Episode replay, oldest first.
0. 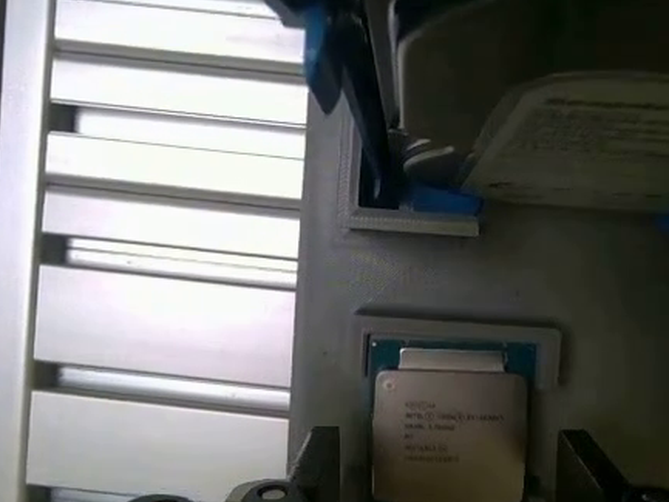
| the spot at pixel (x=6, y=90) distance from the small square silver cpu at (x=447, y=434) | 16.7 centimetres |
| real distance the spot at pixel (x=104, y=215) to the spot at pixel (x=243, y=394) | 6.9 centimetres |
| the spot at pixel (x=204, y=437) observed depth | 19.1 centimetres |
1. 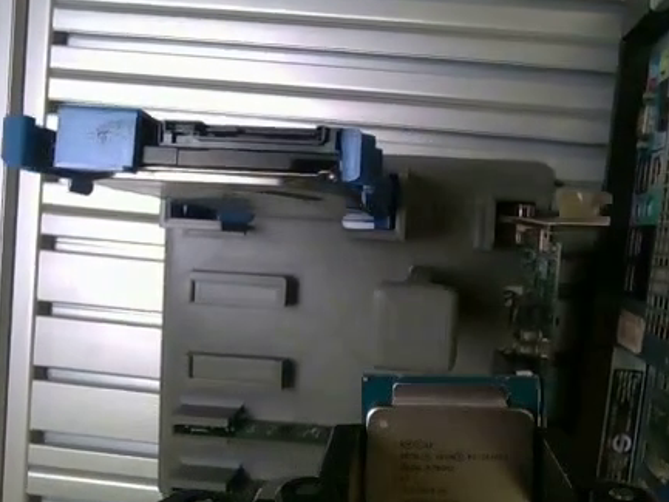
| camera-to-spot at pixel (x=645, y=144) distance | 29.2 centimetres |
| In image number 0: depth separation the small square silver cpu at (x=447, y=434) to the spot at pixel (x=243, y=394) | 2.8 centimetres |
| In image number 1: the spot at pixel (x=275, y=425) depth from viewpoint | 34.4 centimetres |
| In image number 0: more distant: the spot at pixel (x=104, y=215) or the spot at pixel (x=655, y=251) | The spot at pixel (x=104, y=215) |
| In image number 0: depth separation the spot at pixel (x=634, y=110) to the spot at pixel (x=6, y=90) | 13.5 centimetres |
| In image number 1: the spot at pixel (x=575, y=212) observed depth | 21.0 centimetres |
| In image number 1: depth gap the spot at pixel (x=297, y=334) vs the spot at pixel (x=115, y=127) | 14.6 centimetres |
